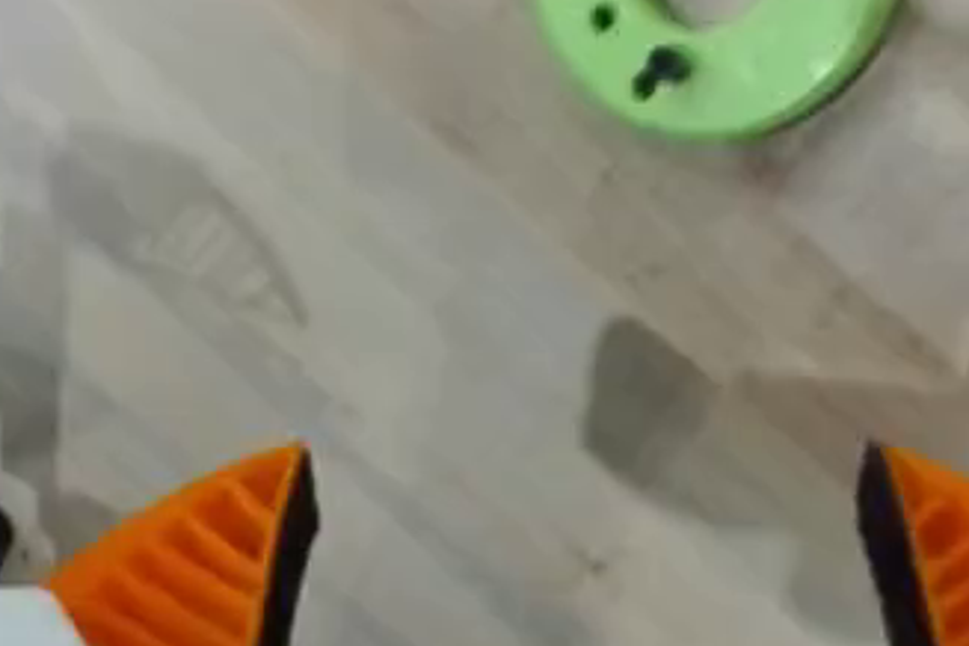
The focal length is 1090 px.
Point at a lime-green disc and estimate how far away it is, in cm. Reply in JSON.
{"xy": [721, 81], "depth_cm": 26.8}
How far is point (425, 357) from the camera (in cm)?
33.9
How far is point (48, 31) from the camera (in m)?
0.358
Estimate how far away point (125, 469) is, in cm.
39.3
